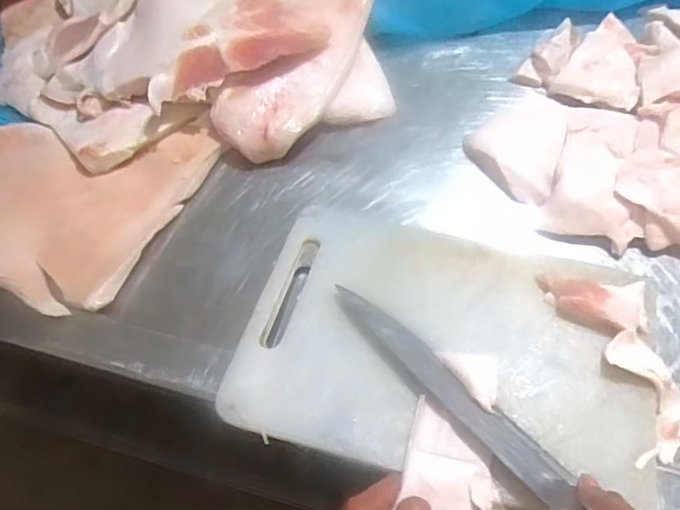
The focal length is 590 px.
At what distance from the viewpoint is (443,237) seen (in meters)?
0.58

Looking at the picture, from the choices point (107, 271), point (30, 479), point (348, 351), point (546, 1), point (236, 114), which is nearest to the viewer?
point (348, 351)

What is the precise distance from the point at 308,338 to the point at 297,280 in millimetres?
67

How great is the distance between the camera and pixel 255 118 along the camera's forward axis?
0.64 meters

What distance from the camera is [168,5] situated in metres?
0.68

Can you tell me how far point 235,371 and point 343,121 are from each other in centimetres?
31.3

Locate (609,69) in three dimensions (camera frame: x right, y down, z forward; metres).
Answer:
(0.300, -0.206, 0.664)

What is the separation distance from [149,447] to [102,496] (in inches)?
5.76

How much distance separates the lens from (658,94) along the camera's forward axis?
622mm

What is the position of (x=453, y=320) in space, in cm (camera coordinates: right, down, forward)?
(9.9, 5.8, 51.8)

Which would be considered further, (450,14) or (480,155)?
(450,14)

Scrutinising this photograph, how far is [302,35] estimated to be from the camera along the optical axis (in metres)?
0.66

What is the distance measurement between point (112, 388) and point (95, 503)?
259 mm

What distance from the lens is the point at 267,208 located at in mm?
629

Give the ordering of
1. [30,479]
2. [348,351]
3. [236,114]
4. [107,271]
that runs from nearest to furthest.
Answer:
[348,351]
[107,271]
[236,114]
[30,479]

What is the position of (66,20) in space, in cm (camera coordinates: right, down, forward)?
(-34.5, -29.6, 74.8)

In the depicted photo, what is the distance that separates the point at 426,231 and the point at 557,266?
0.418 ft

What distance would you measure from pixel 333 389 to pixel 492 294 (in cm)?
16.9

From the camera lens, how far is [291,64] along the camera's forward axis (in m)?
0.66

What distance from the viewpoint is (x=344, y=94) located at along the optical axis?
0.66 m

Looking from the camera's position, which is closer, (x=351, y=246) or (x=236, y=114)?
(x=351, y=246)

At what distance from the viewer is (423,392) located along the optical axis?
0.48 m

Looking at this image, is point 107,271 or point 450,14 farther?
point 450,14
